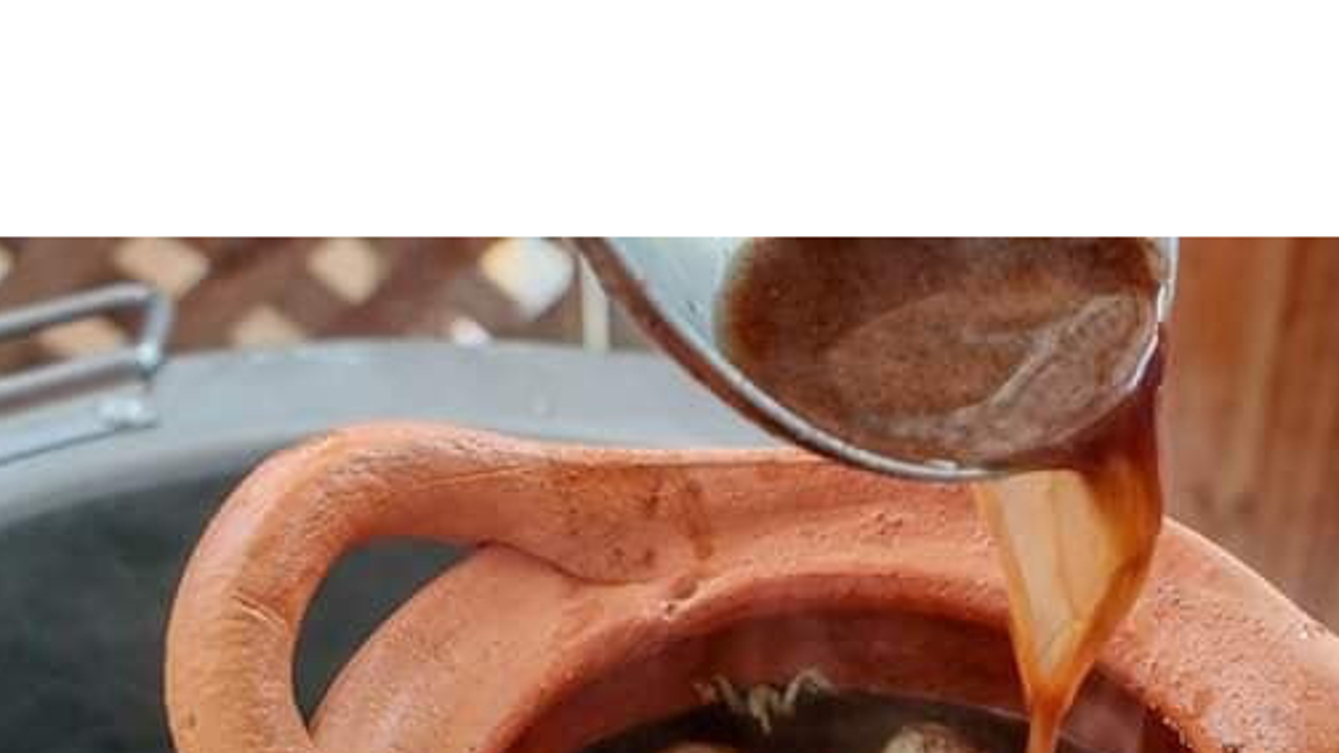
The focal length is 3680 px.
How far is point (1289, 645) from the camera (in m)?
0.616
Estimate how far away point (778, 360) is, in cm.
59.0
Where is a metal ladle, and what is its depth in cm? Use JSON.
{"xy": [690, 336], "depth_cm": 56.6}
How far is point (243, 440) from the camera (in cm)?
77.1
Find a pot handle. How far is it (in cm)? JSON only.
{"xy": [288, 573], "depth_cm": 58.8}
